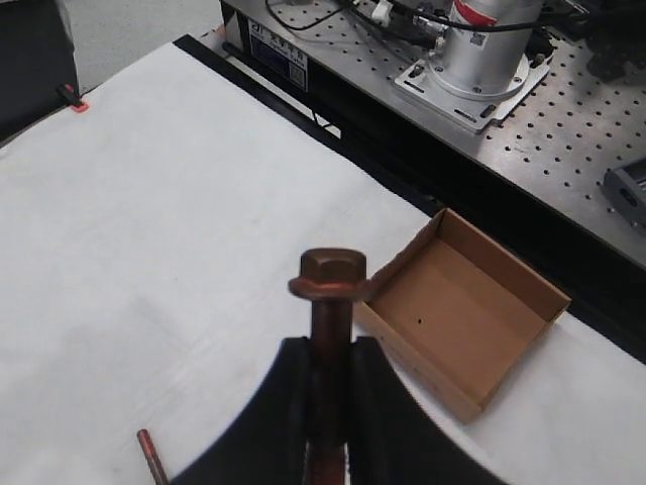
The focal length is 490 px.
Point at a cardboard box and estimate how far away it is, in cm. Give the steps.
Location: (456, 308)
Endpoints: (393, 260), (517, 361)
Size in the image = √((517 − 393)² + (361 − 260)²) = 160 px
Physical size ≈ 15.4 cm
Depth = focal length × physical size / size in the image = 490 × 15.4 / 160 = 47.2 cm
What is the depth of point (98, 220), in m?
0.57
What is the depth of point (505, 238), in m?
0.58
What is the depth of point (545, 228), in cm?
54.5
